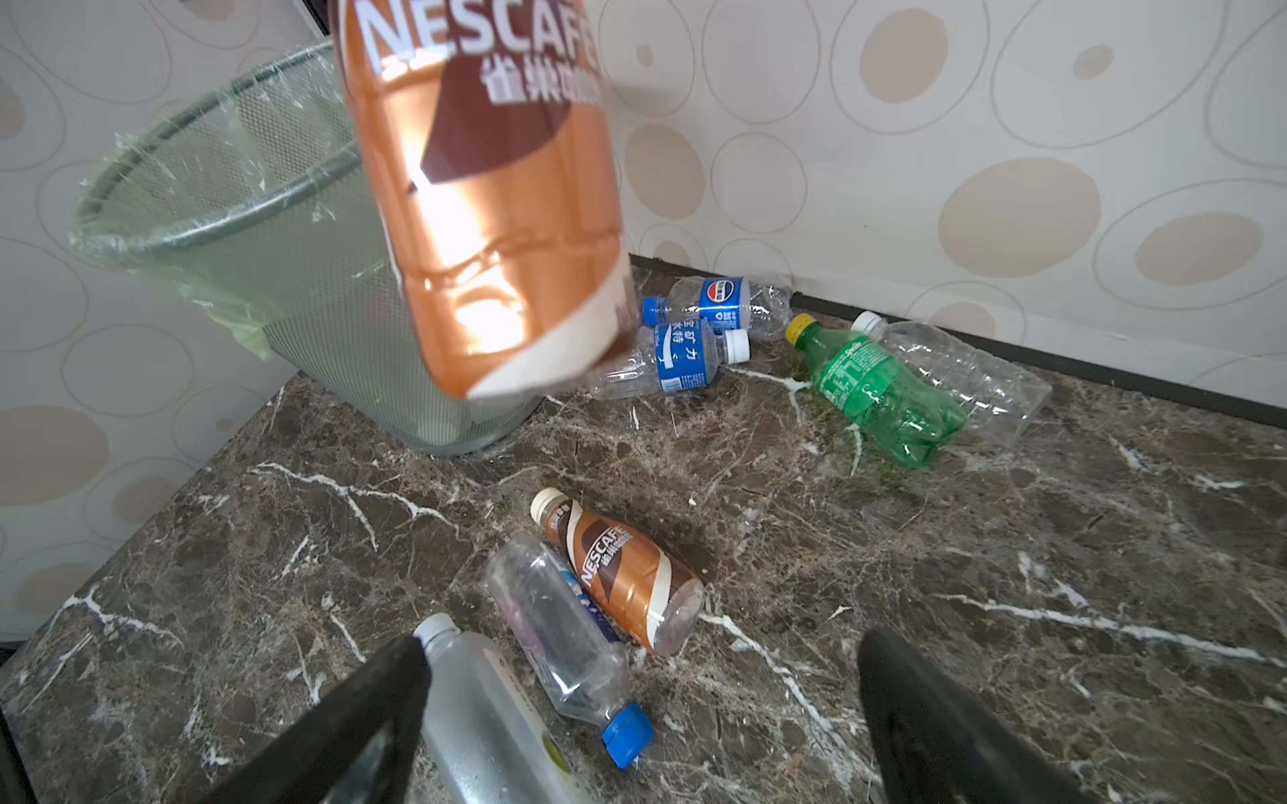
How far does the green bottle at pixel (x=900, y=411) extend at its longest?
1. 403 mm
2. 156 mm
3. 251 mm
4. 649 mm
2. 156 mm

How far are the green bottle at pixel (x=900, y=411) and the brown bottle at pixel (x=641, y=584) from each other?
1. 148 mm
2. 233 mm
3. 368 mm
2. 233 mm

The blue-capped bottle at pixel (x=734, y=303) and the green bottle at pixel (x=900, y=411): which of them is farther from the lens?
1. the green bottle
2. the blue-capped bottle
2. the blue-capped bottle

